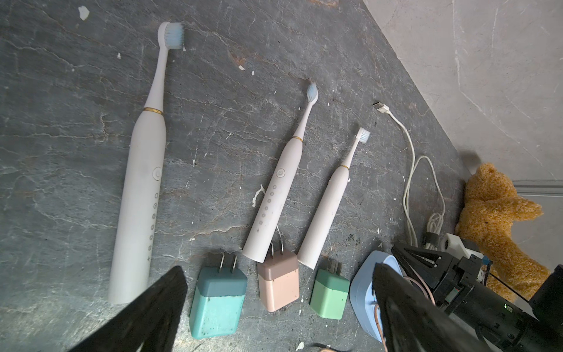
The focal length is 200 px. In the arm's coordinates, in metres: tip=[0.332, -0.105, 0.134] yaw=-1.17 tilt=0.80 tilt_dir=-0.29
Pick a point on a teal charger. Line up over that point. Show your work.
Teal charger: pixel (221, 285)
Going straight down, the gripper lands at: (213, 235)
Offset right in the picture ≈ 0.002 m
Offset up in the picture ≈ -0.037 m
Picture right, in the arm's axes = (cos(yaw), sin(yaw)) = (cos(-1.17), sin(-1.17)) = (0.390, -0.921)
Picture up, in the arm's axes = (-sin(yaw), cos(yaw)) = (0.921, 0.390)
Move = offset right × picture right + offset up × picture up = 0.002 × (0.390, -0.921) + (-0.037) × (0.921, 0.390) = (-0.033, -0.016) m
New position = tip + move = (0.332, -0.105) + (-0.033, -0.016) = (0.299, -0.121) m
Distance to move = √((-0.033)² + (-0.016)²) = 0.037 m
Lined up already (within 0.02 m)? 0.037 ≥ 0.02, so no
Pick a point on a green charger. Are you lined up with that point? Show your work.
Green charger: pixel (331, 287)
Going straight down, the gripper lands at: (213, 235)
Offset right in the picture ≈ 0.137 m
Offset up in the picture ≈ -0.070 m
Picture right, in the arm's axes = (cos(yaw), sin(yaw)) = (cos(-1.17), sin(-1.17)) = (0.390, -0.921)
Picture up, in the arm's axes = (-sin(yaw), cos(yaw)) = (0.921, 0.390)
Move = offset right × picture right + offset up × picture up = 0.137 × (0.390, -0.921) + (-0.070) × (0.921, 0.390) = (-0.011, -0.153) m
New position = tip + move = (0.332, -0.105) + (-0.011, -0.153) = (0.321, -0.258) m
Distance to move = √((-0.011)² + (-0.153)²) = 0.153 m
Lined up (within 0.02 m)? 0.153 ≥ 0.02, so no
